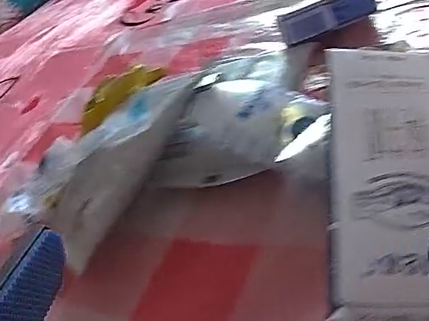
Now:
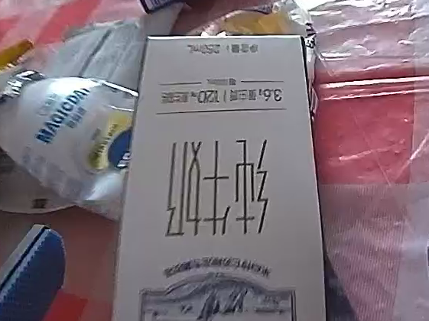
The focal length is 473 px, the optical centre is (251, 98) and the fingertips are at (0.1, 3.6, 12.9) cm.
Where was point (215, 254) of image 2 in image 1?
[401, 169]
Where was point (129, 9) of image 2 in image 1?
[260, 48]
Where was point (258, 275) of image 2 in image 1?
out of view
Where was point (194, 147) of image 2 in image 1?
[378, 112]
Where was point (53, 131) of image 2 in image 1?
[250, 111]
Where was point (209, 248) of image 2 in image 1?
[396, 166]
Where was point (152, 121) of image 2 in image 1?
[347, 97]
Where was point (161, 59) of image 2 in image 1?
[345, 63]
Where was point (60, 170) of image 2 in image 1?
[259, 138]
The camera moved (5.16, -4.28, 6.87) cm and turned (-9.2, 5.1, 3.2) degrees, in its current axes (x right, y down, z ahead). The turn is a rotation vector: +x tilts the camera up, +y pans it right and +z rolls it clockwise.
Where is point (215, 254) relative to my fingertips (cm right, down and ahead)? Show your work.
Same point in image 1: (401, 169)
Lens distortion: small
With the camera's turn undone = (401, 169) rotated by (9.2, -5.1, -3.2) degrees = (356, 85)
Disparity in y = 85 - 254 = -169 px
Pixels from centre = 85 - 98 = -13 px
Depth = (focal length * move down - pixels from centre * move ahead) / disparity = (473 * (-4.28) - (-13) * 6.87) / (-169) = (-2024.44 - (-89.31)) / (-169) = -1935.13 / (-169) = 11.5 cm
Right of the camera = (x - centre x) * depth / focal length = (215 - 251) * 11.5 / 473 = -0.9 cm
Down from the camera = (y - centre y) * depth / focal length = (254 - 98) * 11.5 / 473 = 3.8 cm
From the fingertips = (right, down, depth) - fingertips = (-0.9, 3.8, 11.5) - (0.1, 3.6, 12.9) = (-1.0, 0.2, -1.4) cm
Between the fingers? yes
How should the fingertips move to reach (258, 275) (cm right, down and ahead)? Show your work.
Same point in image 1: out of view, so can't triangulate
Depth by eye ≈ 11.0 cm
Right of the camera ≈ 0.2 cm
Down from the camera ≈ 4.3 cm
From the fingertips = (right, down, depth) - fingertips = (0.2, 4.3, 11.0) - (0.1, 3.6, 12.9) = (0.1, 0.7, -1.9) cm
Between the fingers? yes
